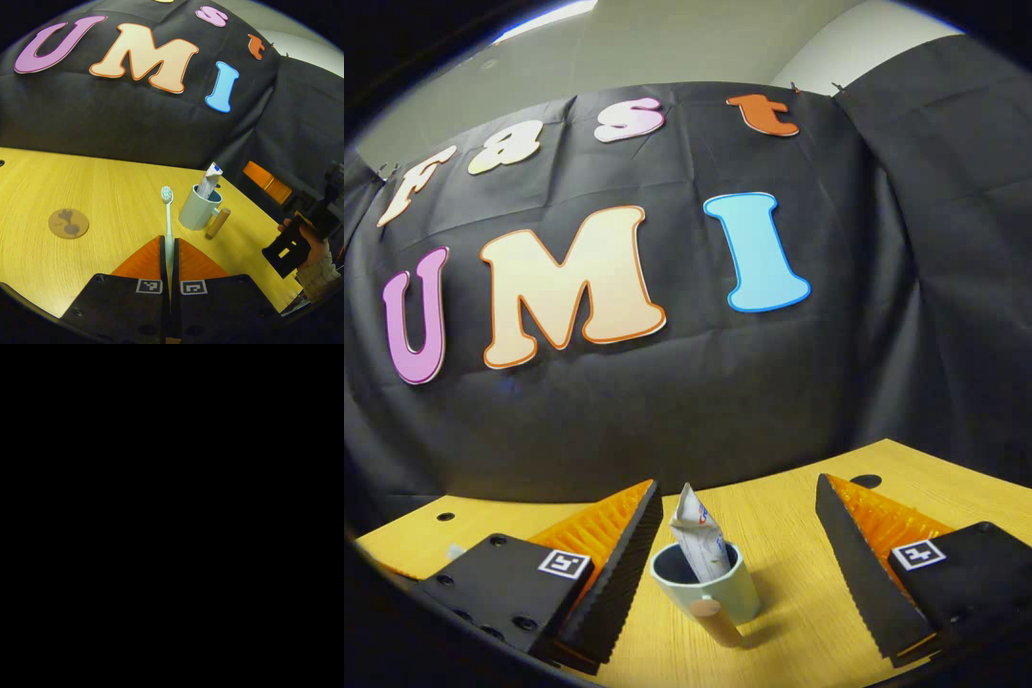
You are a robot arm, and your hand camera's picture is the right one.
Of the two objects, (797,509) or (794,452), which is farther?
(794,452)

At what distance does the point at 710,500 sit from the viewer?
44.9cm

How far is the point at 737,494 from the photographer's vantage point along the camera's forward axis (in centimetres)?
45.2

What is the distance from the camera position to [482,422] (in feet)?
1.63

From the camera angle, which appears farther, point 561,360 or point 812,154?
point 812,154

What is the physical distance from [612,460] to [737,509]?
25.7 cm

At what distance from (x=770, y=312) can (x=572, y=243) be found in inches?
16.67

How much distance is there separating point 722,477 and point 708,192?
2.181 feet

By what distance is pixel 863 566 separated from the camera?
6.0 centimetres

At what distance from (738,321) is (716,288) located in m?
0.08

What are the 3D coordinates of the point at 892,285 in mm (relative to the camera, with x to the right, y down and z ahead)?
(480, -166, 594)

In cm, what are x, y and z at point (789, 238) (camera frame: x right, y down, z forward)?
(20.7, -25.5, 58.2)

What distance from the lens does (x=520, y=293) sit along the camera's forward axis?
0.53 meters

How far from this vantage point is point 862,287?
593mm

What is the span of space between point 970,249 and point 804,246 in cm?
40.4

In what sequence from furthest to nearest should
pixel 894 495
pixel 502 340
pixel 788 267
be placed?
1. pixel 788 267
2. pixel 502 340
3. pixel 894 495

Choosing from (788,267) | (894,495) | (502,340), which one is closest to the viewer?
(894,495)

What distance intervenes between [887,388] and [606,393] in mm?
608

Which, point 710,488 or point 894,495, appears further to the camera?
point 710,488

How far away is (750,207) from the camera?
581 mm

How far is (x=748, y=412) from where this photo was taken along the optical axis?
557 mm

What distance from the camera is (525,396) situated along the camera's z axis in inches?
20.52

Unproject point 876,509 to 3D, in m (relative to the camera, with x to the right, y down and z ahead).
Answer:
(0.072, 0.076, 0.087)
